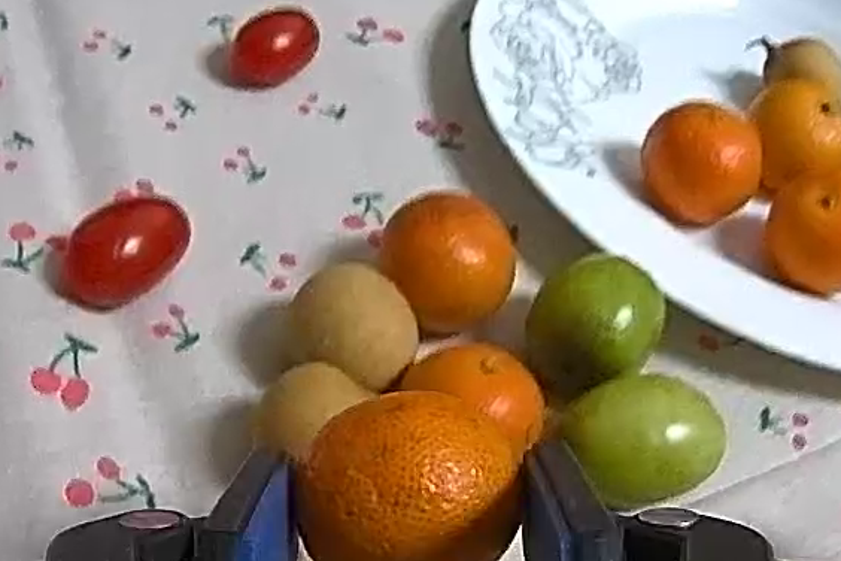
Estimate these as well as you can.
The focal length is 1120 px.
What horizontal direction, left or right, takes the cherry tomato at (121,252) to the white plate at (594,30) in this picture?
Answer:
Right
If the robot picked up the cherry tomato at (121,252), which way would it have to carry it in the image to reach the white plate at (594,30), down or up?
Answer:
Up
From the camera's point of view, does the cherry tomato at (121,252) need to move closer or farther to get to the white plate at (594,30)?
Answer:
Farther
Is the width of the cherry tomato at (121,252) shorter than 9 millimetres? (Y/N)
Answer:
N
